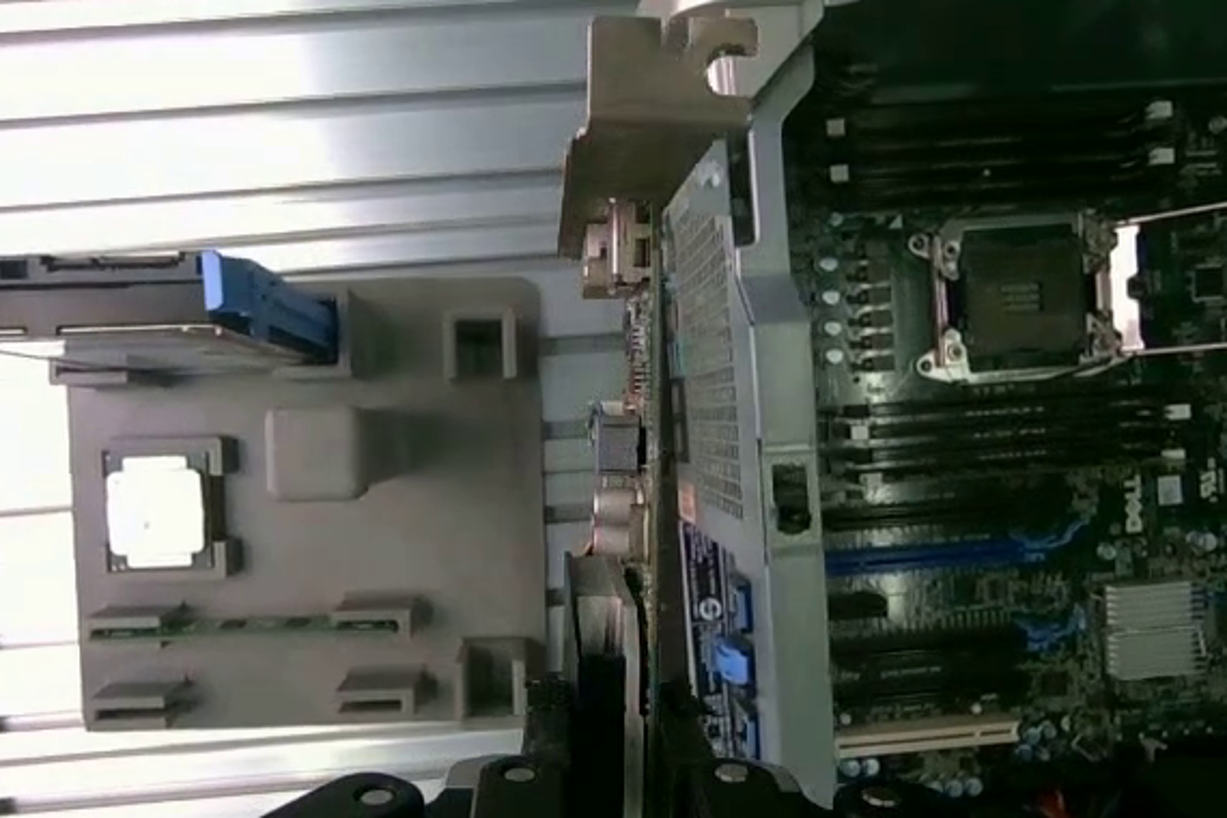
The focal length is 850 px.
1. Tell me the width of the CPU socket located at column 1021, row 283 in the real world.
3.3 inches
2. Depth of the CPU socket located at column 1021, row 283 from the viewer?
15.3 inches
